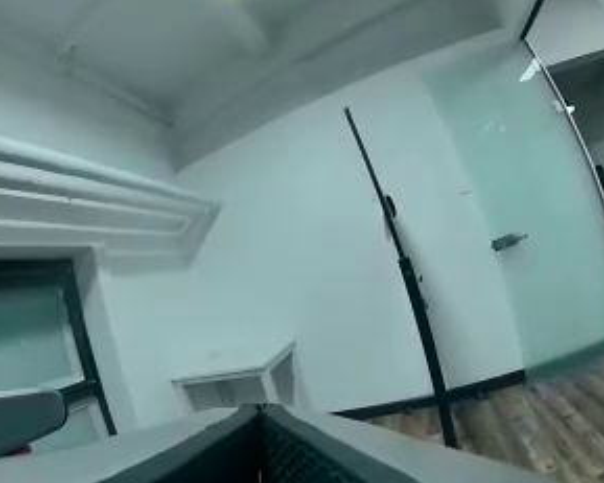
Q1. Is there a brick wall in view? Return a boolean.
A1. False

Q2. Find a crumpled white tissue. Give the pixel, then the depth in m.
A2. Not found.

